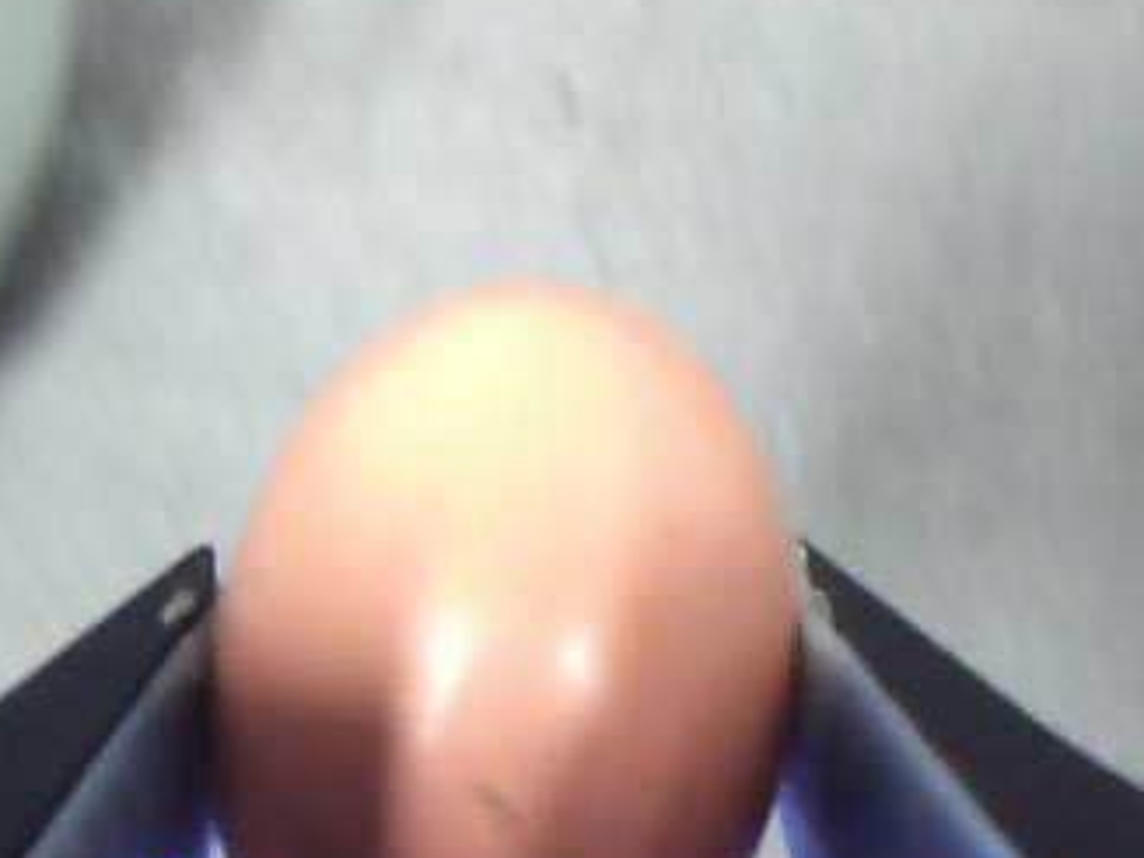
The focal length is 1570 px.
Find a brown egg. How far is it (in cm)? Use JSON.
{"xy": [509, 621], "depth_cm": 9.9}
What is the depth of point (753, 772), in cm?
10.7
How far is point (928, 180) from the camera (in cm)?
32.6
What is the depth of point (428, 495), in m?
0.106
